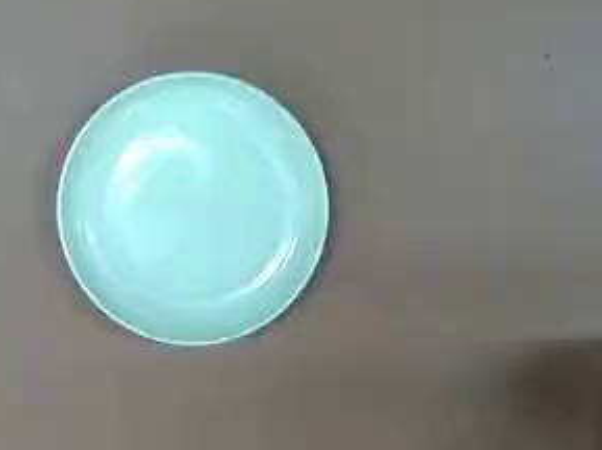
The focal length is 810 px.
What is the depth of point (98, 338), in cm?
63.7
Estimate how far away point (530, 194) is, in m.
0.615
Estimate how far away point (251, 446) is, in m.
0.655
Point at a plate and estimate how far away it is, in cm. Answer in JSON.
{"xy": [190, 209], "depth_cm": 60.9}
